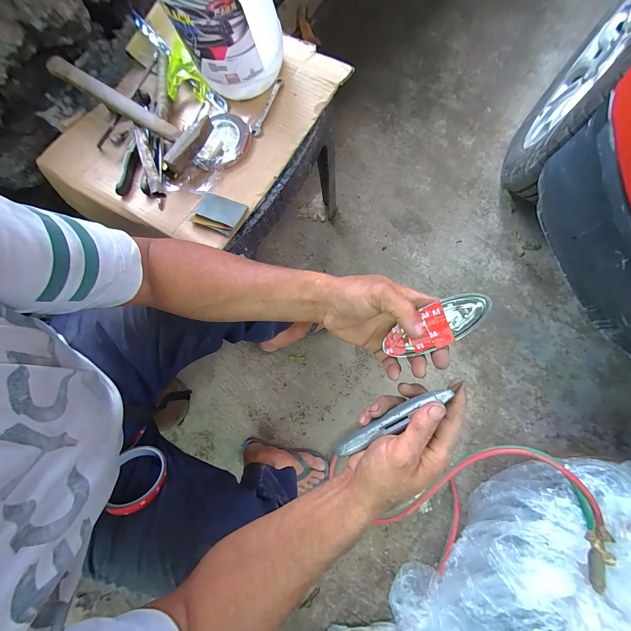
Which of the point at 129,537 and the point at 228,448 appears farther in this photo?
the point at 228,448

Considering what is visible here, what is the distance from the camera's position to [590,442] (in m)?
0.782

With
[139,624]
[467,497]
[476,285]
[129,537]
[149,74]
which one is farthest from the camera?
[476,285]

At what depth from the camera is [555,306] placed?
2.836ft

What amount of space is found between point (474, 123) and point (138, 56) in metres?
1.044

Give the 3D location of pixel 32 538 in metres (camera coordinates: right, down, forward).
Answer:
(-0.208, 0.164, 0.199)

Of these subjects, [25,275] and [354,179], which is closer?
[25,275]

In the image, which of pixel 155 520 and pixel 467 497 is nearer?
pixel 155 520

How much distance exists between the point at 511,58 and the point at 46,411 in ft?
5.369

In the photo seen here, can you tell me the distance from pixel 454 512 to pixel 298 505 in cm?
69.5

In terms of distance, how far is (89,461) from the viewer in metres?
0.284

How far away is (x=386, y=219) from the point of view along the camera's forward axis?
0.913 m

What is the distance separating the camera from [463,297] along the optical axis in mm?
266

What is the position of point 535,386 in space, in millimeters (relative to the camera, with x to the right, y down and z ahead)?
(665, 214, 818)

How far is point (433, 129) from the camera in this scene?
0.979 meters

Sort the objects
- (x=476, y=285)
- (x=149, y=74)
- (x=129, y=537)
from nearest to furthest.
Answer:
(x=129, y=537) → (x=149, y=74) → (x=476, y=285)

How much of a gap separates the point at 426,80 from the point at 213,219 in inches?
44.71

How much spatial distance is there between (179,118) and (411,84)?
94.0cm

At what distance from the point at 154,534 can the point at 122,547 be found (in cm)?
4.1

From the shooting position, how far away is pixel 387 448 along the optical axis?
0.806 ft

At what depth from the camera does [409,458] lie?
0.765 feet

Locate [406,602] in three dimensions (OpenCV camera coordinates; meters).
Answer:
(0.236, 0.744, 0.702)

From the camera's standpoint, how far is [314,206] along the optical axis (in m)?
0.929
